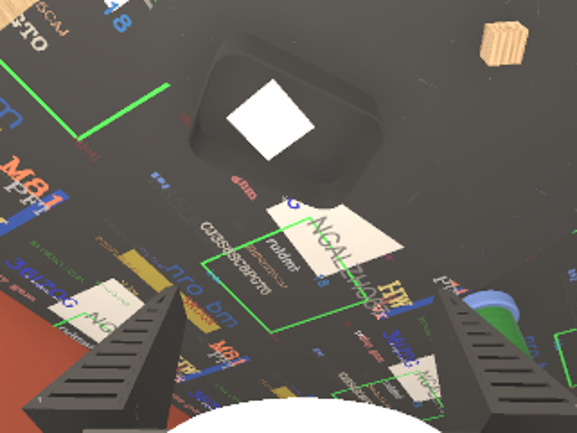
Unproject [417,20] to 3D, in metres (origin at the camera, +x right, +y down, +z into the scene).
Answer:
(0.115, -0.172, 0.381)

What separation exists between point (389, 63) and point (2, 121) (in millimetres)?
399

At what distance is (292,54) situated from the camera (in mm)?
405

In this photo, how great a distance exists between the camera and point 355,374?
74.4 cm

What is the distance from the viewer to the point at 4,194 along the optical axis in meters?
0.52

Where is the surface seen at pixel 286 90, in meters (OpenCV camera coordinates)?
(-0.001, -0.122, 0.423)

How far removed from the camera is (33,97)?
44.5cm

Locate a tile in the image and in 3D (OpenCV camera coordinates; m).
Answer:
(270, 121), at (-0.018, -0.096, 0.441)

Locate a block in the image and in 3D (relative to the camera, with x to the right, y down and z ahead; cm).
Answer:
(504, 44), at (18.3, -14.6, 36.3)

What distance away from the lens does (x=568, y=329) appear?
2.115ft

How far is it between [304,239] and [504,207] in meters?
0.24

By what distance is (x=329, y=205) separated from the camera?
17.95 inches

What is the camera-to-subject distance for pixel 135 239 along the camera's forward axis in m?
0.56

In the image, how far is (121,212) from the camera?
1.753 feet
